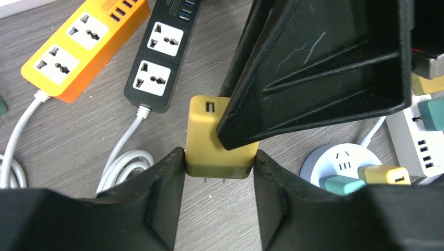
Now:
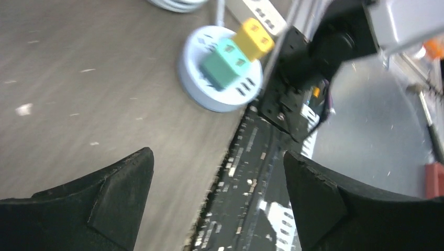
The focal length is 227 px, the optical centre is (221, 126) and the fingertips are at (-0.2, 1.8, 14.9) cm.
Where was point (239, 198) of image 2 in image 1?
out of view
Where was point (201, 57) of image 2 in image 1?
[328, 171]
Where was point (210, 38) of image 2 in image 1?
[346, 155]
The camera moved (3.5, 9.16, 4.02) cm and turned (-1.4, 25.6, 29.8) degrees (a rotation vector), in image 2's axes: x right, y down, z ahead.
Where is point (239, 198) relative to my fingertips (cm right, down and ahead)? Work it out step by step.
In image 1: out of view, so can't triangulate
Depth by eye ≈ 27.6 cm
Right of the camera = (x − centre x) × depth ÷ focal length = (239 − 221) × 27.6 ÷ 227 = 2.2 cm
Down from the camera = (y − centre y) × depth ÷ focal length = (198 − 126) × 27.6 ÷ 227 = 8.8 cm
Offset = (right, down, depth) − fingertips = (2.2, 8.8, 27.6) − (-0.2, 1.8, 14.9) = (2.4, 7.0, 12.7) cm
Between the fingers? no
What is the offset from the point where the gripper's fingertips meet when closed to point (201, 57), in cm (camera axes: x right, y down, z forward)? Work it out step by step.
In image 1: (328, 171)
Lens distortion: small
Corrected for the turn = (328, 171) rotated by (1.4, -25.6, -29.8) degrees = (229, 133)
Parallax in y = 133 − 57 = 76 px
Pixels from centre = 133 − 126 = 7 px
Depth = (focal length × move down − pixels from centre × move ahead) ÷ parallax = (227 × 9.16 − 7 × 4.02) ÷ 76 = (2079.32 − 28.14) ÷ 76 = 2051.18 ÷ 76 = 27.0 cm
Right of the camera = (x − centre x) × depth ÷ focal length = (201 − 221) × 27.0 ÷ 227 = -2.4 cm
Down from the camera = (y − centre y) × depth ÷ focal length = (57 − 126) × 27.0 ÷ 227 = -8.2 cm
Offset = (right, down, depth) − fingertips = (-2.4, -8.2, 27.0) − (-0.2, 1.8, 14.9) = (-2.2, -10.0, 12.1) cm
Between the fingers? no
